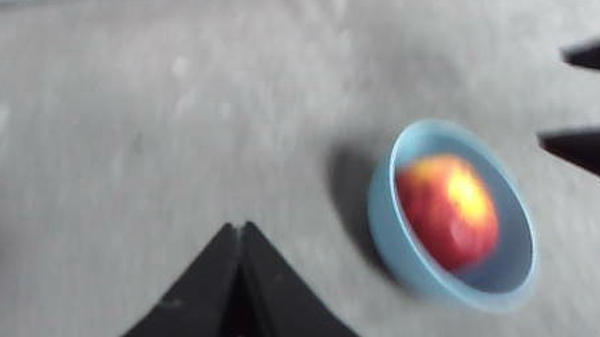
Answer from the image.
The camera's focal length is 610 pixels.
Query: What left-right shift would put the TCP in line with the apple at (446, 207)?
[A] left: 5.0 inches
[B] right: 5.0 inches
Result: B
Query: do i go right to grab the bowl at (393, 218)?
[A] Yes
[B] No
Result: A
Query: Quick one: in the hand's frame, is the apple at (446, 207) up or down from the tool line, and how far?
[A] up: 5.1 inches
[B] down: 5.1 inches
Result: B
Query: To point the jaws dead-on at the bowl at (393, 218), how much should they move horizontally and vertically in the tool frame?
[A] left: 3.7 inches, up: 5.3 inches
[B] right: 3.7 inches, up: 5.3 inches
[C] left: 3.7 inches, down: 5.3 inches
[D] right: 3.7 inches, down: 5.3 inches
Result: D
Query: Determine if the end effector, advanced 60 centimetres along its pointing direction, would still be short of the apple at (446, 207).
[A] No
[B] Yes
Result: A
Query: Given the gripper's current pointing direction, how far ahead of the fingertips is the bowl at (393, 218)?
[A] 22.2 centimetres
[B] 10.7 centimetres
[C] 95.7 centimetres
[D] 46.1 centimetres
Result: A
